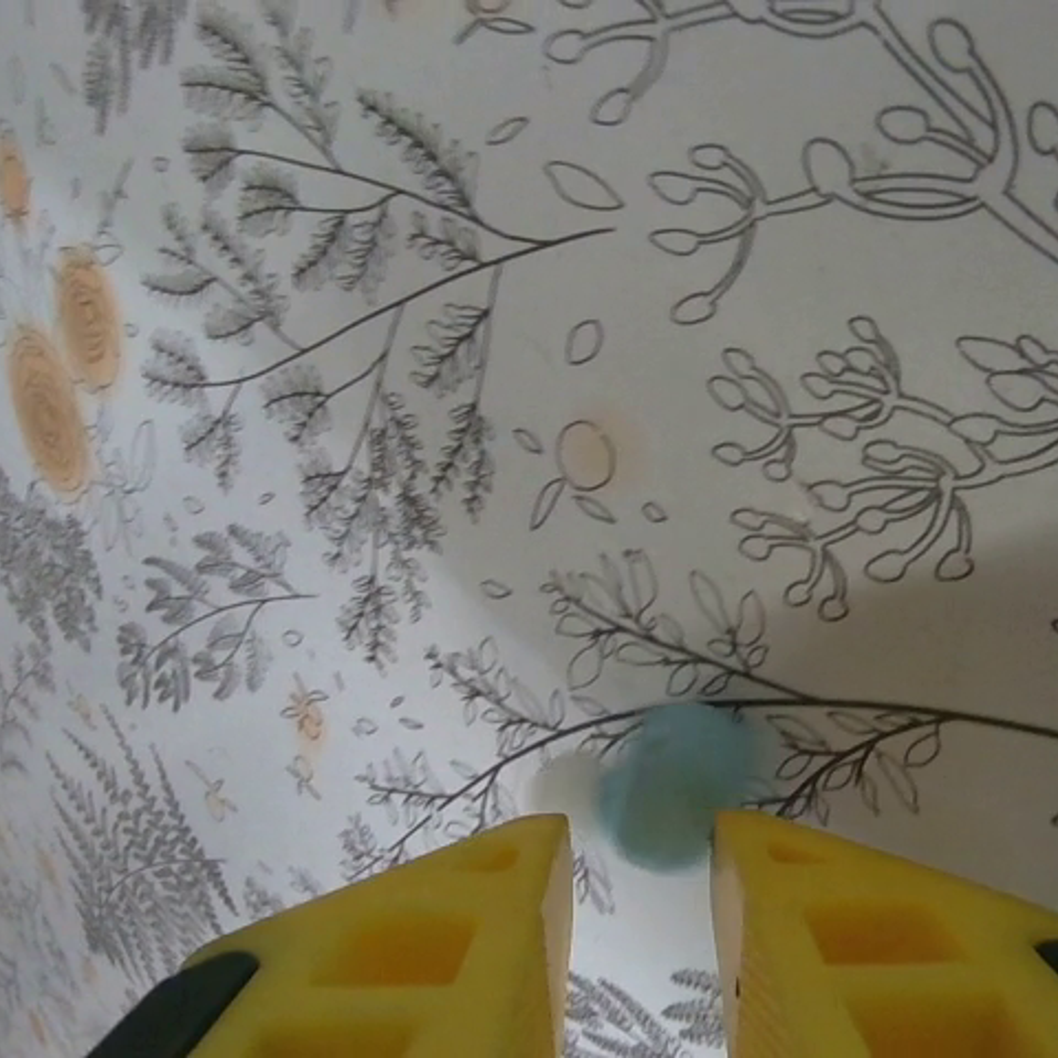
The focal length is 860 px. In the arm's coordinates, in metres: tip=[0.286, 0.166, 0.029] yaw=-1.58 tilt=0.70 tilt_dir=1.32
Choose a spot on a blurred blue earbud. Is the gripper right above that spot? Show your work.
Blurred blue earbud: pixel (671, 776)
Going straight down, the gripper lands at: (728, 787)
Offset right in the picture ≈ -0.008 m
Offset up in the picture ≈ -0.001 m
Picture right, in the arm's axes = (cos(yaw), sin(yaw)) = (cos(-1.58), sin(-1.58)) = (-0.009, -1.000)
Picture up, in the arm's axes = (-sin(yaw), cos(yaw)) = (1.000, -0.009)
Move = offset right * picture right + offset up * picture up = -0.008 * (-0.009, -1.000) + (-0.001) * (1.000, -0.009) = (-0.001, 0.008) m
New position = tip + move = (0.286, 0.166) + (-0.001, 0.008) = (0.285, 0.174) m
Distance to move = sqrt((-0.001)^2 + 0.008^2) = 0.008 m
Lined up (within 0.02 m)? 0.008 < 0.02, so yes
